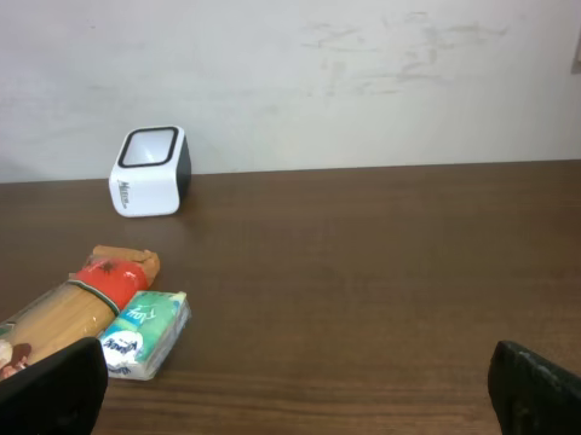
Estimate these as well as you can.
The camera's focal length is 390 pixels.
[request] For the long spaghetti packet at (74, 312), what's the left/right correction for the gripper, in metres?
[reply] Left 0.186 metres
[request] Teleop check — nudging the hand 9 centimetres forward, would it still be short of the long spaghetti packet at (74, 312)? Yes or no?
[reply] Yes
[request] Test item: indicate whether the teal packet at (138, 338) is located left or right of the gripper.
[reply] Left
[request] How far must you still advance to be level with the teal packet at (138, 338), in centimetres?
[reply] 16.1 centimetres
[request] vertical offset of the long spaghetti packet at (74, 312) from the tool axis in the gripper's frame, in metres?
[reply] Down 0.137 metres
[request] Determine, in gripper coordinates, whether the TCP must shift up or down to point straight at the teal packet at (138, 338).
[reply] Down
